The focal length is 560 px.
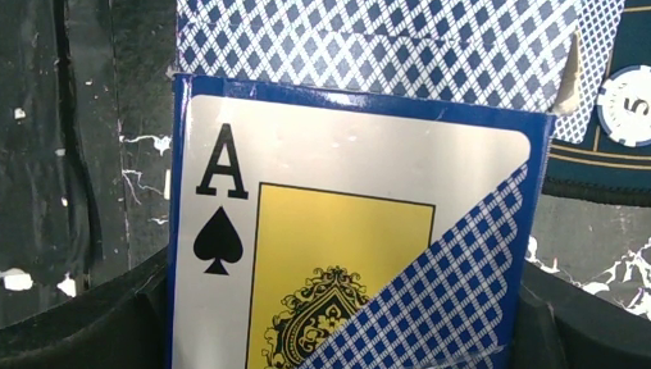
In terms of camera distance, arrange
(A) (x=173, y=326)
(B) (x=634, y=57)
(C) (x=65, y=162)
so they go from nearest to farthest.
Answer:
(A) (x=173, y=326) < (B) (x=634, y=57) < (C) (x=65, y=162)

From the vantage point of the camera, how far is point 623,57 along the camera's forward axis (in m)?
0.26

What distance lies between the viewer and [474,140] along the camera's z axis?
9.1 centimetres

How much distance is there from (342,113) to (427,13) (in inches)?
0.84

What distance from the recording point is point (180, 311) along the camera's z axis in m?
0.10

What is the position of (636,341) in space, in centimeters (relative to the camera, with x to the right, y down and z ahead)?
(3.9, 2.0, 6.8)

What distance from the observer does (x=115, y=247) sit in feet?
0.99

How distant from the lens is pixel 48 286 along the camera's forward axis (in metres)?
0.31

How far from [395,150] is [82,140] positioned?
251 mm

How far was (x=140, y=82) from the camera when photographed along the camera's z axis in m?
0.29

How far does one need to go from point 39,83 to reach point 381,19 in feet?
0.87

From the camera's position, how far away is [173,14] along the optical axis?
28.4 cm

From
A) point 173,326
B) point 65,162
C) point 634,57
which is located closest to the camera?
point 173,326

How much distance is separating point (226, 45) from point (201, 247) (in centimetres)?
3.6

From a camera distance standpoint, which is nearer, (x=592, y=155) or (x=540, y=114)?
(x=540, y=114)

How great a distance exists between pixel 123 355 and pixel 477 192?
6.2 cm

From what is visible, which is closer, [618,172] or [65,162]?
[618,172]

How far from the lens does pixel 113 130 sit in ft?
0.97

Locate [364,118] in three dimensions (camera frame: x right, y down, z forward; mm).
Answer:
(7, -11, 93)

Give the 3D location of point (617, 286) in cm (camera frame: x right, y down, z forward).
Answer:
(15.1, 5.3, 28.3)

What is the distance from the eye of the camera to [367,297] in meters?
0.10

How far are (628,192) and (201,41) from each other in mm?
251

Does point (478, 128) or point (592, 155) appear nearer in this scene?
point (478, 128)
